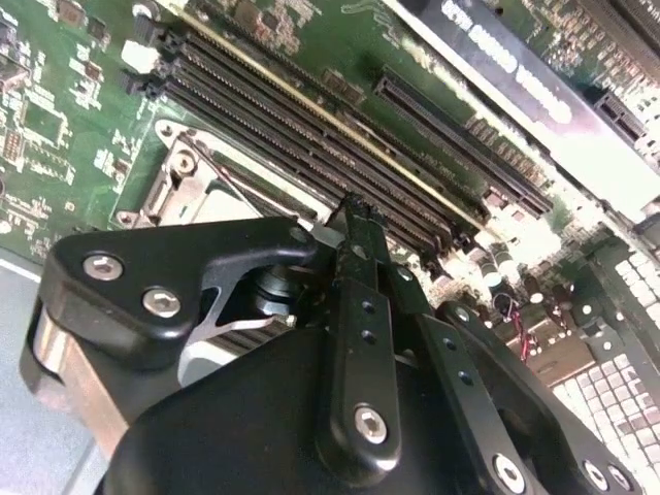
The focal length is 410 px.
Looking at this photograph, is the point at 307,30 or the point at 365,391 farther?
the point at 307,30

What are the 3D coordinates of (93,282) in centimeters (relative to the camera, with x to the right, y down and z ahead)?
(-3.9, 0.6, 6.7)

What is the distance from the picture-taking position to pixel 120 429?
0.061m

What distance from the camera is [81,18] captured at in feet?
0.475

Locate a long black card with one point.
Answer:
[515,78]

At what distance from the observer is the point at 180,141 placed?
16.5 cm

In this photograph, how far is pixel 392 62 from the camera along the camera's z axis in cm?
14.7

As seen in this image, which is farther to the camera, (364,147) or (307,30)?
(364,147)

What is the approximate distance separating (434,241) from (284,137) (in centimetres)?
8.2

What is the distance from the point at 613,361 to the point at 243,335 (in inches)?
7.44

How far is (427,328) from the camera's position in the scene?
93mm

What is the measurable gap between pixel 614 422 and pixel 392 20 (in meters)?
0.181

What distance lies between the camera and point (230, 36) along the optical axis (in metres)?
0.136

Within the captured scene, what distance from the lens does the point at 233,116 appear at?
0.534ft

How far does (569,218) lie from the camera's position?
18.0cm

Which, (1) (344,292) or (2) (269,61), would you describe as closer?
(1) (344,292)

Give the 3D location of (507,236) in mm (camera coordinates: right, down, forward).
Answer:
(83, -4, 189)

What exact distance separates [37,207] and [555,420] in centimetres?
22.9
